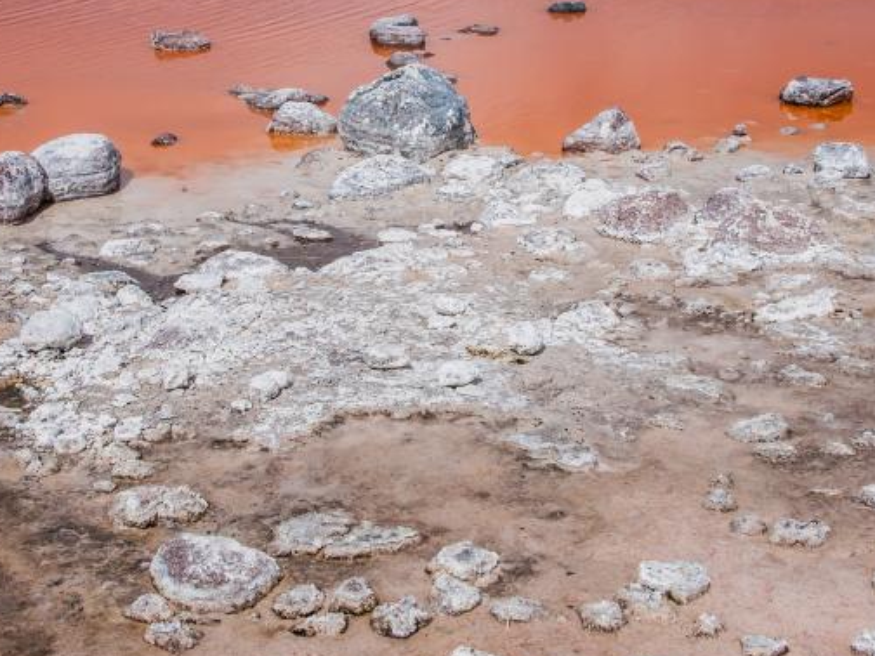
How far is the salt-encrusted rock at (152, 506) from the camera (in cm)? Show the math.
Edge pixels: (108, 510), (208, 502)
Actual span ≈ 32.5 cm
Span in pixels = √((208 - 108)² + (510 - 502)²) = 100 px
Focal length ≈ 1020 px
Depth = focal length · actual span / span in pixels = 1020 · 32.5 / 100 = 331.5 cm
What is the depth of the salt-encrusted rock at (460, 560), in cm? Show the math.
Edge pixels: (434, 555), (500, 570)
Actual span ≈ 20.2 cm
Span in pixels = √((500 - 434)² + (570 - 555)²) = 68 px
Depth = focal length · actual span / span in pixels = 1020 · 20.2 / 68 = 303.0 cm
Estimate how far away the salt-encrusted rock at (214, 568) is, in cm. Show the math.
Edge pixels: (153, 553), (269, 592)
Actual span ≈ 36.0 cm
Span in pixels = √((269 - 153)² + (592 - 553)²) = 122 px
Depth = focal length · actual span / span in pixels = 1020 · 36.0 / 122 = 301.0 cm
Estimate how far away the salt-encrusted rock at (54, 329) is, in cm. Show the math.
Edge pixels: (18, 331), (83, 330)
Actual span ≈ 28.4 cm
Span in pixels = √((83 - 18)² + (331 - 330)²) = 65 px
Depth = focal length · actual span / span in pixels = 1020 · 28.4 / 65 = 445.7 cm
